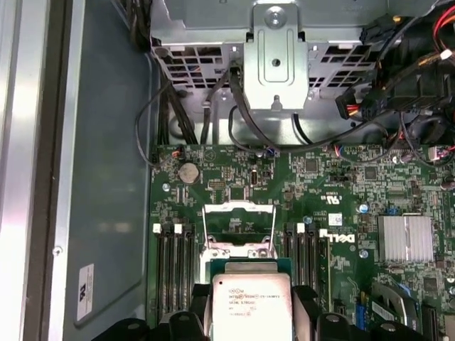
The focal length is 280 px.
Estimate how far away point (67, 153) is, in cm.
14.1
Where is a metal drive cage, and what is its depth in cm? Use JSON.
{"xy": [275, 61], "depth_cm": 21.3}
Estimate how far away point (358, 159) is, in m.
0.281
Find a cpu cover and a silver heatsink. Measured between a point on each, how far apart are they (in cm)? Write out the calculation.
Cpu cover: pixel (239, 209), depth: about 28.1 cm
Silver heatsink: pixel (405, 239), depth: about 26.1 cm
Difference in the image plane: about 15.7 cm
Depth difference = 28.1 - 26.1 = 2.0 cm
Straight-line distance = sqrt(difference in the image plane^2 + depth difference^2) = sqrt(15.7^2 + 2.0^2) = 15.8 cm
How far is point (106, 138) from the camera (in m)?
0.196
